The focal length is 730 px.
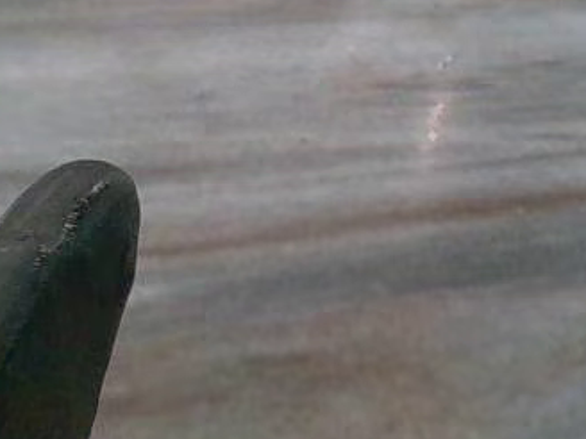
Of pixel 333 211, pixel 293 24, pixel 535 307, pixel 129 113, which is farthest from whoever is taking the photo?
pixel 293 24

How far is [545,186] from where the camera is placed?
21.8 cm

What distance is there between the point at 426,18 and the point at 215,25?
9.5cm

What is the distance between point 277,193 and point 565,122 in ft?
0.366

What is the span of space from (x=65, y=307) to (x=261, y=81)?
19.3 cm

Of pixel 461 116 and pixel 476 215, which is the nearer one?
pixel 476 215

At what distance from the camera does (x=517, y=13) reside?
1.083 ft

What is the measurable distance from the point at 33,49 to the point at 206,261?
135 mm

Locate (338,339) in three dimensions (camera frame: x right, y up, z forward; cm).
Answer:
(1.0, -2.7, 16.6)

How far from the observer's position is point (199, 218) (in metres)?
0.198

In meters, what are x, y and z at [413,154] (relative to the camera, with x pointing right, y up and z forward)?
(0.038, 0.021, 0.228)

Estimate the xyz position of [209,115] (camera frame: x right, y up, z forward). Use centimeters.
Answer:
(-2.8, 3.5, 23.9)

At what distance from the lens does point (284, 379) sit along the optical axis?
157mm

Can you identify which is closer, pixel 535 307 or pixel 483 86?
pixel 535 307

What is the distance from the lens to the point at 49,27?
285 millimetres

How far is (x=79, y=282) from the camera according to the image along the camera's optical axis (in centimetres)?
8.0

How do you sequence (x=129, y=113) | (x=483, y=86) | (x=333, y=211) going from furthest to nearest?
(x=483, y=86), (x=129, y=113), (x=333, y=211)

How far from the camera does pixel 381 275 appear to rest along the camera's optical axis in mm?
184

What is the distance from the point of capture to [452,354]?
6.48 inches

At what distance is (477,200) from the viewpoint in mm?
210

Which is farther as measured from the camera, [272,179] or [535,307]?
[272,179]

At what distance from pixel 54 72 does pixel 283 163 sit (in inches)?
3.78

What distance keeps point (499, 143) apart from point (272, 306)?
0.348ft
